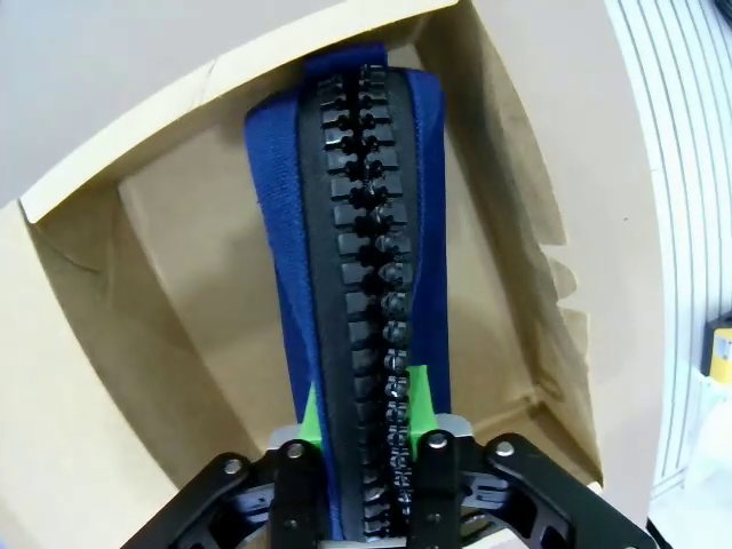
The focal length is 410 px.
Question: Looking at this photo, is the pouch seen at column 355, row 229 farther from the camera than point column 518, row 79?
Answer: no

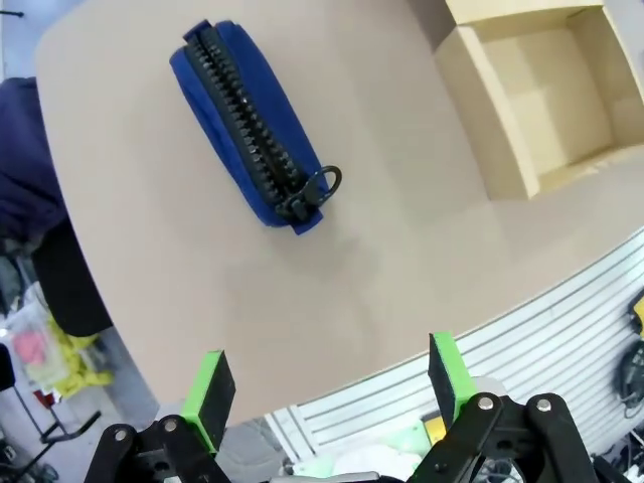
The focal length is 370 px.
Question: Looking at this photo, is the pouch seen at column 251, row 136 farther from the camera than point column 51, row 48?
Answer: no

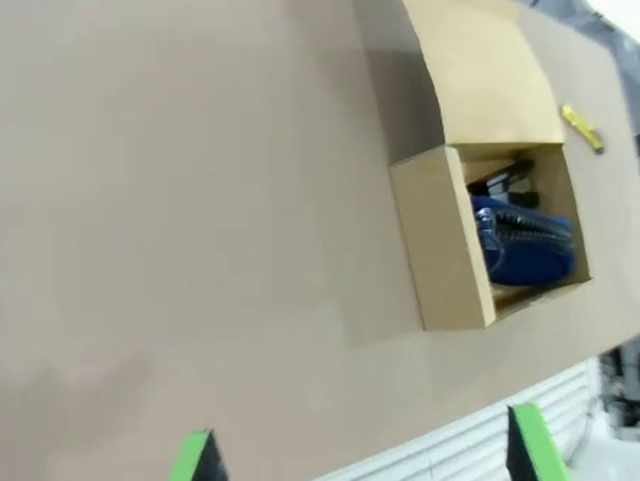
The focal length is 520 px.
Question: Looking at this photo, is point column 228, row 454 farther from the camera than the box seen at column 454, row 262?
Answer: no

